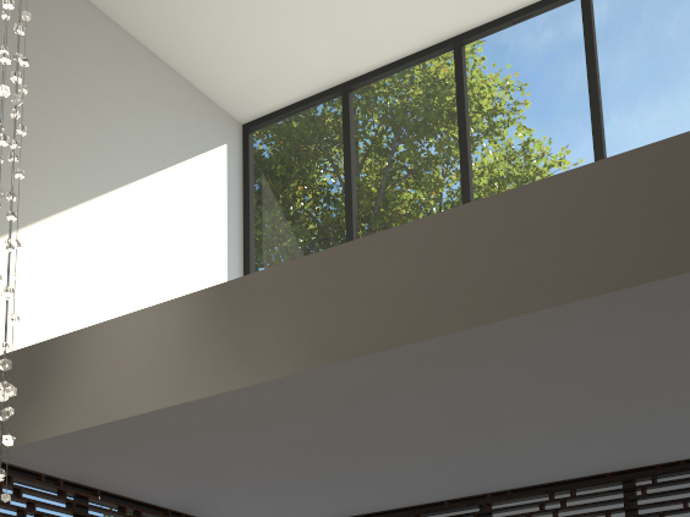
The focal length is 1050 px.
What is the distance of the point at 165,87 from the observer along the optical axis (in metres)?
7.64

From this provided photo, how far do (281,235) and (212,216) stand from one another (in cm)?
50

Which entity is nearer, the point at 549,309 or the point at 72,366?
the point at 549,309

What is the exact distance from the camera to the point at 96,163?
6.76m

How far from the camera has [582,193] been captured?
153 inches

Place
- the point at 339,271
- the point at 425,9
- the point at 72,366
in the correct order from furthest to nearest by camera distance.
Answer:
the point at 425,9
the point at 72,366
the point at 339,271

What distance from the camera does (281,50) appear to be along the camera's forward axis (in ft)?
25.1

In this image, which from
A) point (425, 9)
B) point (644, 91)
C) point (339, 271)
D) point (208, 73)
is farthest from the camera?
point (208, 73)

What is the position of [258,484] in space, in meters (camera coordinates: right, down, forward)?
(-0.48, 1.23, 5.76)

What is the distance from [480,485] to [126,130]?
3209 millimetres

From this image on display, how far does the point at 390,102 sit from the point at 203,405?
3.65 m

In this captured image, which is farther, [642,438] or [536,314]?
[642,438]

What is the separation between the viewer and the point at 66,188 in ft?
21.2

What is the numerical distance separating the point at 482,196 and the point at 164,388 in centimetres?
303

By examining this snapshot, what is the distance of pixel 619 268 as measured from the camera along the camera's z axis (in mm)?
3695

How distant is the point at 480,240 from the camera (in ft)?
13.3

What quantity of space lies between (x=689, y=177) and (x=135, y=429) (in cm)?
262

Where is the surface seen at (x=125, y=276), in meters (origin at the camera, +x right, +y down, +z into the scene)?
(-1.35, 0.12, 6.68)

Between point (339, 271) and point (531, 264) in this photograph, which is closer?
point (531, 264)

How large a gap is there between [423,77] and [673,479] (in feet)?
10.9

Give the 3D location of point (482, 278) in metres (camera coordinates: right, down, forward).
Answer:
(0.50, 0.07, 3.97)

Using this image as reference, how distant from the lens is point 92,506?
5.67 meters

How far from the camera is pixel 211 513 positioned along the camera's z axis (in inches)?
250
